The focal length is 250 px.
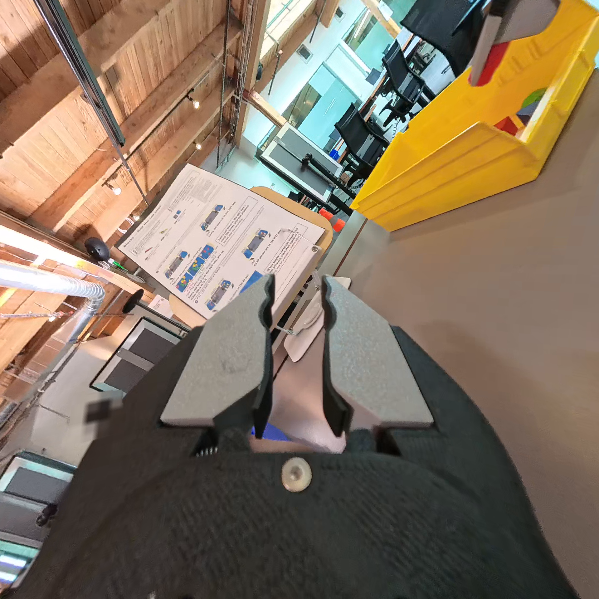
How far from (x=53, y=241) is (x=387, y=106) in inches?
187.08

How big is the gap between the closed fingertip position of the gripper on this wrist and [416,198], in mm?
345

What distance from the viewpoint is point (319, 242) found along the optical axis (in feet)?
1.673

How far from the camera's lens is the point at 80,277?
13.829 ft

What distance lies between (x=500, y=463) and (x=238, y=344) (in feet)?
0.245

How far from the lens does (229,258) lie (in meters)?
0.533

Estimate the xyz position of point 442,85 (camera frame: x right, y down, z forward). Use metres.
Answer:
(2.180, -3.261, 3.838)

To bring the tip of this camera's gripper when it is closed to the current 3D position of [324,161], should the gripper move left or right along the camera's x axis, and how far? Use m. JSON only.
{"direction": "right", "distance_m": 0.109}

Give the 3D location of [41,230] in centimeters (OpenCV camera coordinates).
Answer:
(-332.2, -88.4, 323.0)

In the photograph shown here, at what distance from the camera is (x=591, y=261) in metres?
0.195

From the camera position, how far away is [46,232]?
3.249 metres

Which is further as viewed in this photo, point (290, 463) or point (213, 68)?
point (213, 68)

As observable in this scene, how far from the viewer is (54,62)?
2.367 m

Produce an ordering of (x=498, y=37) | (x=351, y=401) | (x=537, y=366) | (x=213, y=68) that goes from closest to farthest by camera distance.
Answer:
(x=351, y=401) < (x=537, y=366) < (x=498, y=37) < (x=213, y=68)

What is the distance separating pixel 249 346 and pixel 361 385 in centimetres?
3.8

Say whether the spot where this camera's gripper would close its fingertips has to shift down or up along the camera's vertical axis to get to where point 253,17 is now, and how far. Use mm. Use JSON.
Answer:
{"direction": "up", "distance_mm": 4620}

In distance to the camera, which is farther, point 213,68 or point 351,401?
point 213,68

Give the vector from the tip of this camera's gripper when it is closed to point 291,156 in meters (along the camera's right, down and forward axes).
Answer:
(-0.033, -0.564, 0.863)

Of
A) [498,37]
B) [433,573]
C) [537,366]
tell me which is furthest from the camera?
[498,37]

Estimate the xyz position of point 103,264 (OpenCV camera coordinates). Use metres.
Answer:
(-3.246, -0.577, 4.167)

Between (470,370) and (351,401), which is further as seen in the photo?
(470,370)

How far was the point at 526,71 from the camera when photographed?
0.352 metres

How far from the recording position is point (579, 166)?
0.251 meters

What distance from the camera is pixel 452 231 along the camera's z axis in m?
0.361

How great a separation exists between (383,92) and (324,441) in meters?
4.788

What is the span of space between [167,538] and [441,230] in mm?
445

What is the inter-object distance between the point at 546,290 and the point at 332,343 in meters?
0.232
